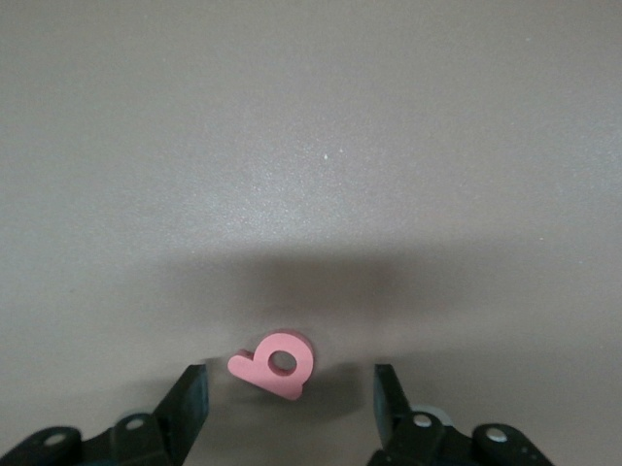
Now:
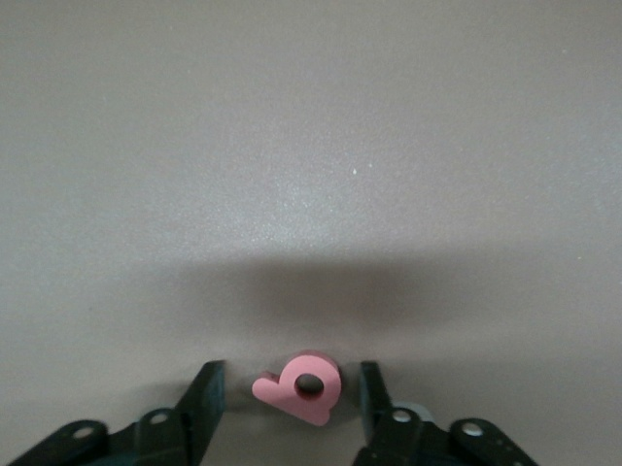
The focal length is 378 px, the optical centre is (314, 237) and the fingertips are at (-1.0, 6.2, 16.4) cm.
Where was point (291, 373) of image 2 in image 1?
[265, 350]
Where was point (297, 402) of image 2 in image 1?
[271, 377]
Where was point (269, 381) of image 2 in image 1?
[244, 357]
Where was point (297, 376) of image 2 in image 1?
[271, 353]
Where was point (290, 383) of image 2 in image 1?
[264, 360]
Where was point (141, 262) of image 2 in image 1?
[130, 258]
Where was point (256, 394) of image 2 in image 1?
[231, 370]
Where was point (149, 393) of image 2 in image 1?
[135, 390]
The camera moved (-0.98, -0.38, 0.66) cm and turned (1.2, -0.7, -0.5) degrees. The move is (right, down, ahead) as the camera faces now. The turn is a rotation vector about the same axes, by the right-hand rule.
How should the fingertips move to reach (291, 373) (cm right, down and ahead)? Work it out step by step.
In image 1: (265, 350)
Lens distortion: small
With the camera's turn undone = (265, 350) rotated by (-1.2, 0.7, 0.5) degrees = (268, 358)
Parallax in x = 268 - 291 = -23 px
Pixels from centre = 268 - 314 = -46 px
Depth = (focal length × move right - pixels from centre × move ahead) / parallax = (378 × (-0.98) - (-46) × 0.66) / (-23) = (-370.44 - (-30.36)) / (-23) = -340.08 / (-23) = 14.8 cm
Right of the camera = (x - centre x) × depth / focal length = (291 - 314) × 14.8 / 378 = -0.9 cm
Down from the camera = (y - centre y) × depth / focal length = (373 - 237) × 14.8 / 378 = 5.3 cm
Offset = (right, down, depth) - fingertips = (-0.9, 5.3, 14.8) - (-1.0, 6.2, 16.4) = (0.1, -0.9, -1.6) cm
If I closed now, would that point be between the fingertips? yes
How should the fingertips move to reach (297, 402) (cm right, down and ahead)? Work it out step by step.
In image 1: (271, 377)
Lens distortion: small
With the camera's turn undone = (271, 377) rotated by (-1.2, 0.7, 0.5) degrees = (274, 386)
Parallax in x = 274 - 297 = -23 px
Pixels from centre = 274 - 314 = -40 px
Depth = (focal length × move right - pixels from centre × move ahead) / parallax = (378 × (-0.98) - (-40) × 0.66) / (-23) = (-370.44 - (-26.4)) / (-23) = -344.04 / (-23) = 15.0 cm
Right of the camera = (x - centre x) × depth / focal length = (297 - 314) × 15.0 / 378 = -0.7 cm
Down from the camera = (y - centre y) × depth / focal length = (402 - 237) × 15.0 / 378 = 6.5 cm
Offset = (right, down, depth) - fingertips = (-0.7, 6.5, 15.0) - (-1.0, 6.2, 16.4) = (0.3, 0.3, -1.4) cm
If I closed now, would that point be between the fingertips? yes
